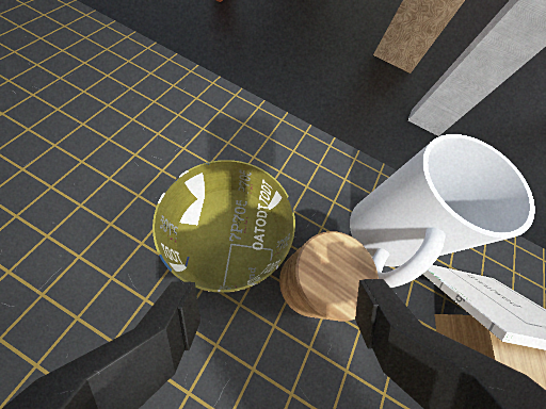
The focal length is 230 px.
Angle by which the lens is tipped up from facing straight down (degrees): 25
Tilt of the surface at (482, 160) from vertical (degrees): 0
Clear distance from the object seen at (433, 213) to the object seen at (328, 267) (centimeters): 0.6
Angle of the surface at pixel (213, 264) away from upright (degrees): 90
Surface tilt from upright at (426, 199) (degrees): 0
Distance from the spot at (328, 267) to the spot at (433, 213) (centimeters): 6.9
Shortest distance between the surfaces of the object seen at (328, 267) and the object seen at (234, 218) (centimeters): 0.5
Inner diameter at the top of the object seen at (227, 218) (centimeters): 9.7
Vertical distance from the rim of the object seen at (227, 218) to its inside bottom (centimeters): 3.9
